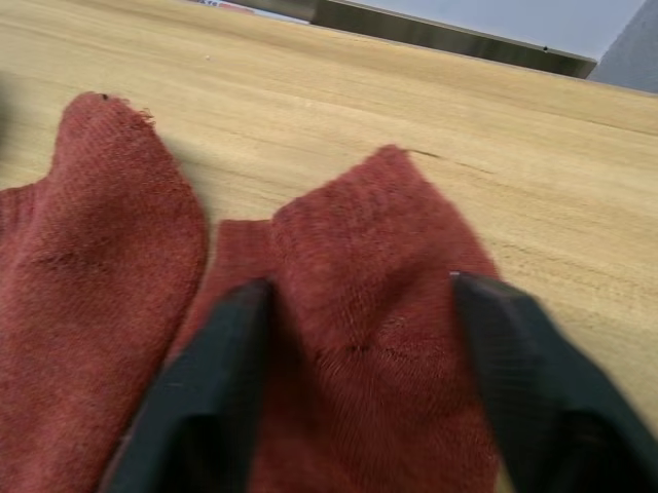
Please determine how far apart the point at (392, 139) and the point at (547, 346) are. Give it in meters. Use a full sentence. The estimated distance from the point at (547, 346) to the point at (392, 139) is 0.091 meters.
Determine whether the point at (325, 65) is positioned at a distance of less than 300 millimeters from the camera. yes
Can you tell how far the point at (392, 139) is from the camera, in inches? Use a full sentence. In this image, the depth of the point at (392, 139) is roughly 5.5 inches.
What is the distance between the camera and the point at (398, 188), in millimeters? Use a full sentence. Relative to the camera, the point at (398, 188) sits at a depth of 103 millimeters.
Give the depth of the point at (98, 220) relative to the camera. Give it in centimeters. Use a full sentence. The z-distance from the camera to the point at (98, 220) is 10.6 centimeters.
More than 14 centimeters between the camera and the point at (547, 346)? no
